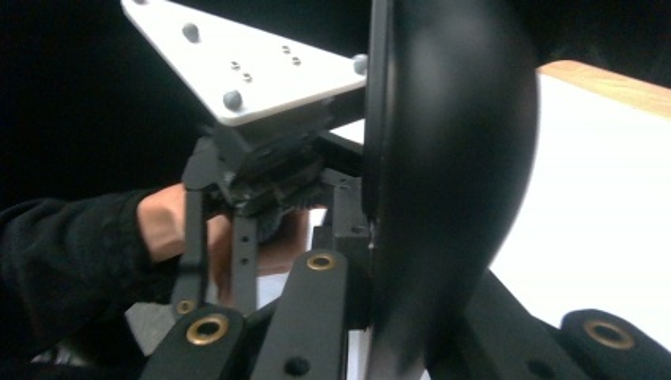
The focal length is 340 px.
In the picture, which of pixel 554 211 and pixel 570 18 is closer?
pixel 554 211

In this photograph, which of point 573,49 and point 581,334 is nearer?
point 581,334

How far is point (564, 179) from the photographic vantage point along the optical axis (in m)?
0.343

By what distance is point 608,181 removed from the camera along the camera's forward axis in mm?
328

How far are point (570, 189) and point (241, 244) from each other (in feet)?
1.079

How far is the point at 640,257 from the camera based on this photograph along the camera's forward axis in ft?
0.866

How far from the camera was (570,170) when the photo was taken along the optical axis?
351 millimetres

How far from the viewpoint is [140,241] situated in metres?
0.233

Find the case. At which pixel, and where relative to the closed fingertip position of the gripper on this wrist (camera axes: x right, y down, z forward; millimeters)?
[442,190], offset (4, -8, -72)

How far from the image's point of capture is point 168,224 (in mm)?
231

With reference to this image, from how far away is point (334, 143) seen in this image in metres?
0.184

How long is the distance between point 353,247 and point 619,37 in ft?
5.198

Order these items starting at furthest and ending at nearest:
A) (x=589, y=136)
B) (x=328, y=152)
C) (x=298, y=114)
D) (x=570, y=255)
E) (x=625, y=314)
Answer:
(x=589, y=136), (x=570, y=255), (x=625, y=314), (x=328, y=152), (x=298, y=114)

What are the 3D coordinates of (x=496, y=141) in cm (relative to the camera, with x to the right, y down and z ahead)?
(1.8, -0.5, 3.7)

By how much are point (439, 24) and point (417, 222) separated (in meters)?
0.023

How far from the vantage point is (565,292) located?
0.258 m

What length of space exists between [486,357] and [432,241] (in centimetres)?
2.2

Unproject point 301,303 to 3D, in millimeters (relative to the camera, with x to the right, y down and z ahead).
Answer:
(-6, 20, 61)
